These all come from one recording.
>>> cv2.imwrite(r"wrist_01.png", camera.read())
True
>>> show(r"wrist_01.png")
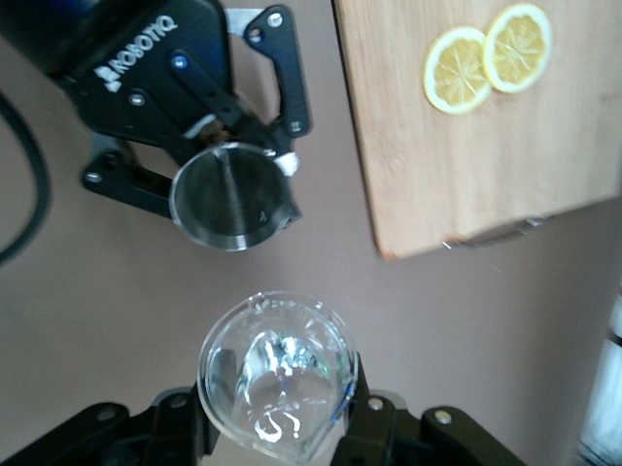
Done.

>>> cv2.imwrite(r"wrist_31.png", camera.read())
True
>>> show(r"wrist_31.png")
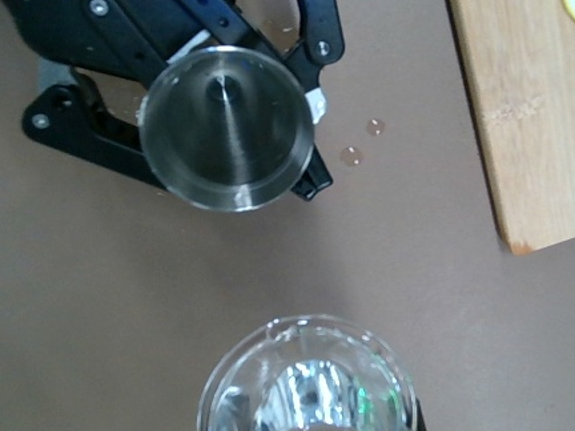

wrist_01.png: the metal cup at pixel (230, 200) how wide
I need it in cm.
roughly 5.2 cm
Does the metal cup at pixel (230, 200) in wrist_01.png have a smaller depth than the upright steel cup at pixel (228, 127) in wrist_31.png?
no
